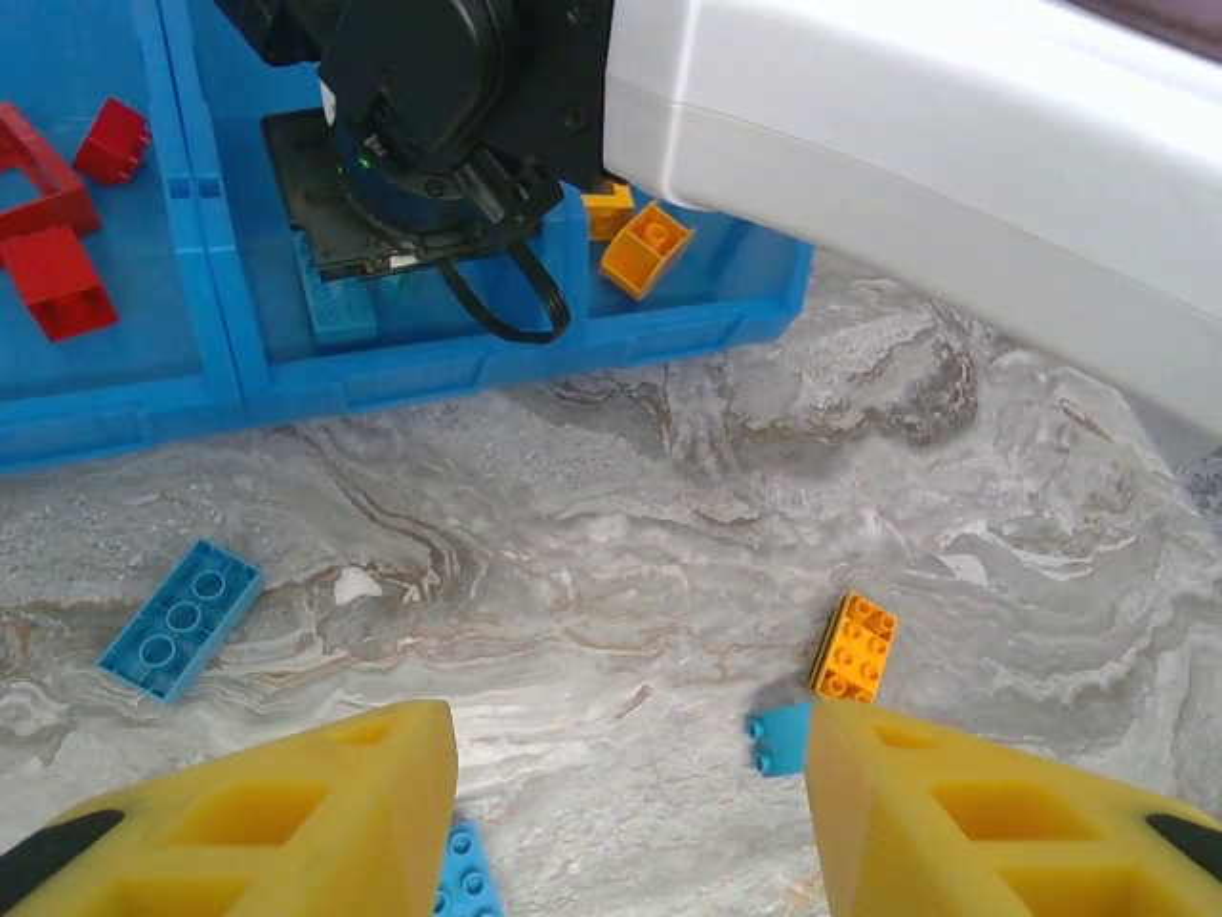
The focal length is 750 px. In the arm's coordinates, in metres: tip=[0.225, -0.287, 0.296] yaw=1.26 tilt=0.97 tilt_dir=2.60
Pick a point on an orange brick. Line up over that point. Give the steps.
Orange brick: pixel (646, 249)
Going straight down, the gripper lands at: (436, 825)
Offset right in the image ~ 0.083 m
Offset up in the image ~ 0.307 m
Image right, in the arm's axes = (cos(yaw), sin(yaw)) = (cos(1.26), sin(1.26)) = (0.306, 0.952)
Image up, in the arm's axes = (-sin(yaw), cos(yaw)) = (-0.952, 0.306)
Move = offset right * image right + offset up * image up = 0.083 * (0.306, 0.952) + 0.307 * (-0.952, 0.306) = (-0.267, 0.173) m
New position = tip + move = (0.225, -0.287) + (-0.267, 0.173) = (-0.042, -0.114) m
Length of the move = sqrt((-0.267)**2 + 0.173**2) = 0.318 m
Lined up before the move (within 0.02 m)? 0.318 >= 0.02, so no
